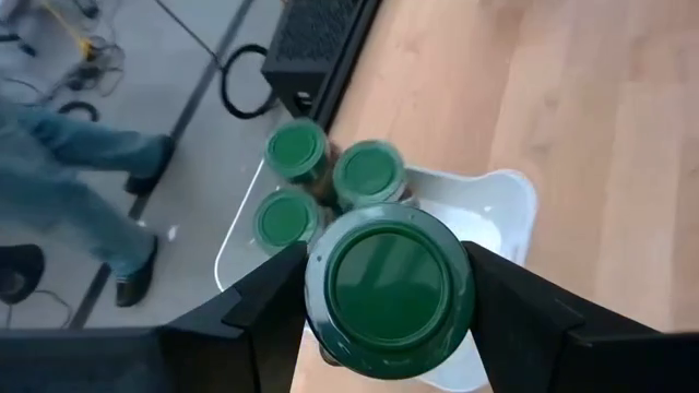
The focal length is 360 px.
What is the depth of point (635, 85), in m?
0.304
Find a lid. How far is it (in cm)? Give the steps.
Location: (295, 152)
Opposite edges: (279, 174), (318, 126)
Apparent size = sqrt((318 - 279)^2 + (174 - 126)^2) = 62 px
Actual size ≈ 4.1 cm
Distance from the camera = focal length * actual size / apparent size = 360 * 4.1 / 62 = 23.8 cm
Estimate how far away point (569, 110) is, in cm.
31.1
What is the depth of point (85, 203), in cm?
111.9
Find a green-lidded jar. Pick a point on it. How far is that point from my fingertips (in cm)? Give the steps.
Where the fingertips would meet: at (385, 262), depth ≈ 11.0 cm
Green-lidded jar: at (289, 219), depth ≈ 21.6 cm
Forward = object depth - fingertip depth = 21.6 - 11.0 = 10.6 cm
Right of the fingertips ≈ -4.8 cm
Down from the fingertips ≈ -0.7 cm
Total distance = sqrt(forward^2 + right^2 + down^2) = sqrt(10.6^2 + (-4.8)^2 + (-0.7)^2) = 11.7 cm
